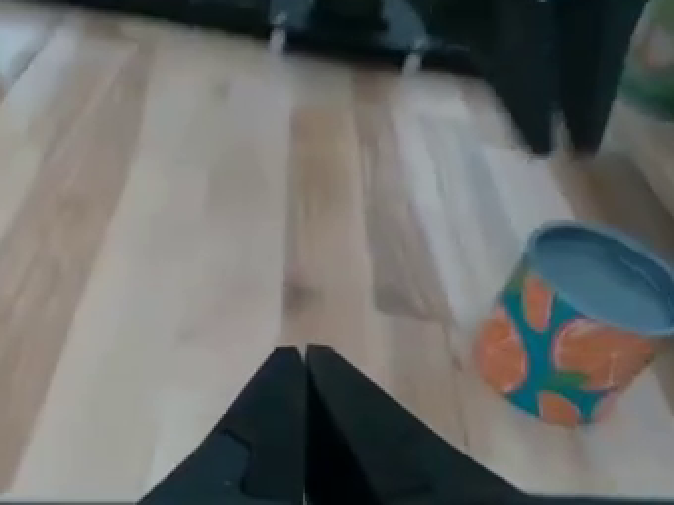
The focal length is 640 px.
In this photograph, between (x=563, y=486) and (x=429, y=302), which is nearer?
(x=563, y=486)

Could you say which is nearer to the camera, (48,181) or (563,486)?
(563,486)

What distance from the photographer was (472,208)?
0.399 m

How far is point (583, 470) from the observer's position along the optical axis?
0.884 ft

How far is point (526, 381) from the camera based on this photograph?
0.912 ft

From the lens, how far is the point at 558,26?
25.4cm

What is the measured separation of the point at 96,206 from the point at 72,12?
9.93 inches

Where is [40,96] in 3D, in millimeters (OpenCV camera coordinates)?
(-187, -100, 386)

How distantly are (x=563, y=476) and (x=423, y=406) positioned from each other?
2.28 inches

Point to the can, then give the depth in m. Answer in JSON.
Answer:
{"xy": [577, 327], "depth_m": 0.256}

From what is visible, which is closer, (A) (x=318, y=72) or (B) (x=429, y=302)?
(B) (x=429, y=302)

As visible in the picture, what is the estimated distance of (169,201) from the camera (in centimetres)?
33.6

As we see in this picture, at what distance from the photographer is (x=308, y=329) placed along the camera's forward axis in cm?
29.0

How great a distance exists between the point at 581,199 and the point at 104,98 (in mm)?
312

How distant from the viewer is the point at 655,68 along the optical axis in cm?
43.2

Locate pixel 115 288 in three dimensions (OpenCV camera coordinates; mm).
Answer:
(-99, 16, 278)

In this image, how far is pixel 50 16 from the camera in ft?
1.559

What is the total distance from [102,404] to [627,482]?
0.678ft
